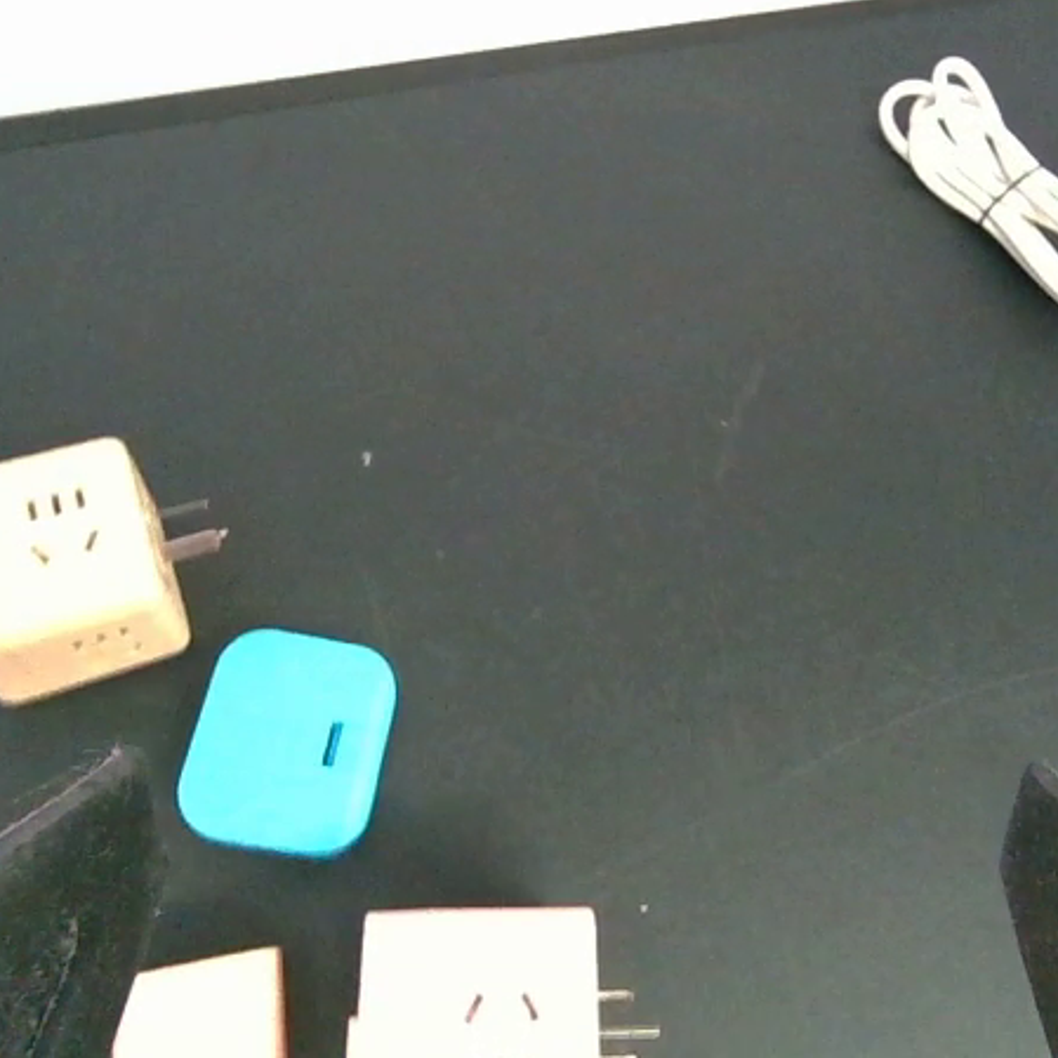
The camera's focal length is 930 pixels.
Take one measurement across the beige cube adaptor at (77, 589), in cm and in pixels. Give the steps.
Actual size: about 7.2 cm
Endpoints: (44, 453), (99, 680)
Size in the image = sqrt((99 - 44)^2 + (680 - 453)^2) = 234 px
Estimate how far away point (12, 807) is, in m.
0.278
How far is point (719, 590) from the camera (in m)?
0.353
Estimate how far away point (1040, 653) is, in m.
0.366
